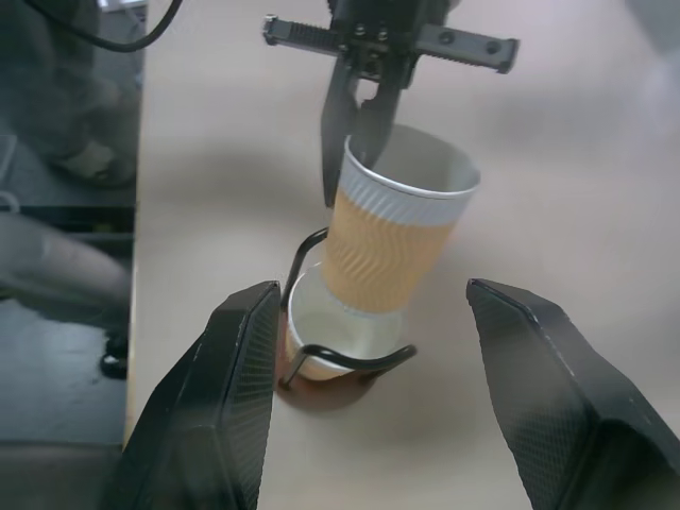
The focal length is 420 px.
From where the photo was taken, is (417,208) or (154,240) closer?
(417,208)

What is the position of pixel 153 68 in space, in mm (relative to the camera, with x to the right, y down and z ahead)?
(-188, -194, 429)

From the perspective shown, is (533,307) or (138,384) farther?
(138,384)

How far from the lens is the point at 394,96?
19.5cm

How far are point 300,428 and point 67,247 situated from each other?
1.096ft

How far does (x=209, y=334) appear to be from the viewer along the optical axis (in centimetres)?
7.3

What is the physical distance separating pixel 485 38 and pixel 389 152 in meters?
0.07

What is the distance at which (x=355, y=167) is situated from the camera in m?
0.18

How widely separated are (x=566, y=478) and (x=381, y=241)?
138 mm

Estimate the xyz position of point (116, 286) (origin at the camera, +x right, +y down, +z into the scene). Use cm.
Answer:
(-27.0, 3.7, 51.4)

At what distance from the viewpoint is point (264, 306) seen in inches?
3.34

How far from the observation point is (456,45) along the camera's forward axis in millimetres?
185

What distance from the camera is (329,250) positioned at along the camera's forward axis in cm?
22.4

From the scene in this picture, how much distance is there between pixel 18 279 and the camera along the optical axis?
39.8 cm

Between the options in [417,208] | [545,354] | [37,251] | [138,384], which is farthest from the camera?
[37,251]

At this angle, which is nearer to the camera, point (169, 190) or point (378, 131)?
point (378, 131)

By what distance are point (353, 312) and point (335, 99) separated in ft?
0.36

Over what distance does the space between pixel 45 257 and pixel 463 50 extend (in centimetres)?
43.5

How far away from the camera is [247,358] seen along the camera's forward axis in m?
0.07

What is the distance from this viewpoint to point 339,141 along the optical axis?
0.20 m

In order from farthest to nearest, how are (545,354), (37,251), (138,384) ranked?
1. (37,251)
2. (138,384)
3. (545,354)

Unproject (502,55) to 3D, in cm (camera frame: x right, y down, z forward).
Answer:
(7.4, -8.9, 18.4)

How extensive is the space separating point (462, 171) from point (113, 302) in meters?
0.47
